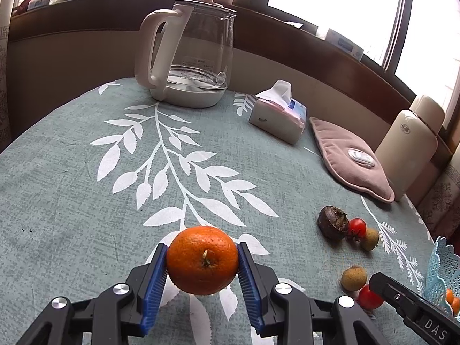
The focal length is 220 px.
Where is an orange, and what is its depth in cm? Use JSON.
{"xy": [201, 258], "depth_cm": 10.0}
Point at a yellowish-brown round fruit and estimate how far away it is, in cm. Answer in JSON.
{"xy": [354, 278], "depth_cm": 14.9}
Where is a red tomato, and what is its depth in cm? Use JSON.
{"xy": [358, 227], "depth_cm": 19.8}
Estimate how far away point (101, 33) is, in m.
0.428
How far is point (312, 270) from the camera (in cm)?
16.8
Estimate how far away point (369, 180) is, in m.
0.279
